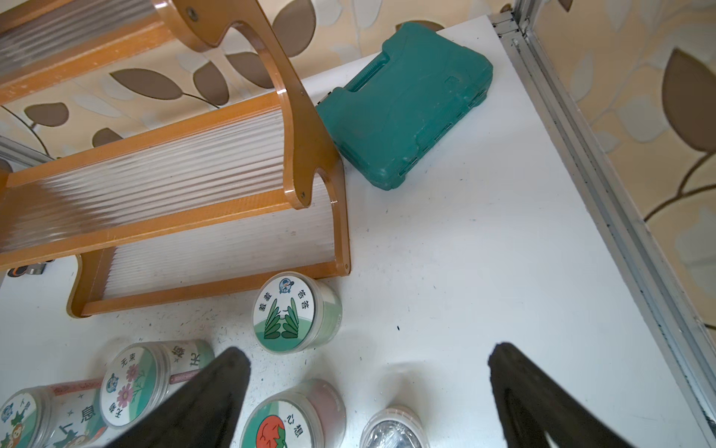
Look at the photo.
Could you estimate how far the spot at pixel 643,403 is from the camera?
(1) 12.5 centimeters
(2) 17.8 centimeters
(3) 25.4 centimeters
3
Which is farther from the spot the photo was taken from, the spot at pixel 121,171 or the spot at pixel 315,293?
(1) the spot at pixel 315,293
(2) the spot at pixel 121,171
2
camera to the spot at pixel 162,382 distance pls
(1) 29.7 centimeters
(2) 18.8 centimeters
1
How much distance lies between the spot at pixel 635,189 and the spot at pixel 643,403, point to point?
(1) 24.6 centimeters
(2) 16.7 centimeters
1
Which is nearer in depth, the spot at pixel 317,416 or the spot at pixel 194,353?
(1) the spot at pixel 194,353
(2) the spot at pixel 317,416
2
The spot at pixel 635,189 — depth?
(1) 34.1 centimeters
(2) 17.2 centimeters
1
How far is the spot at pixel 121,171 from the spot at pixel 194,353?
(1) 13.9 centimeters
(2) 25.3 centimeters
2
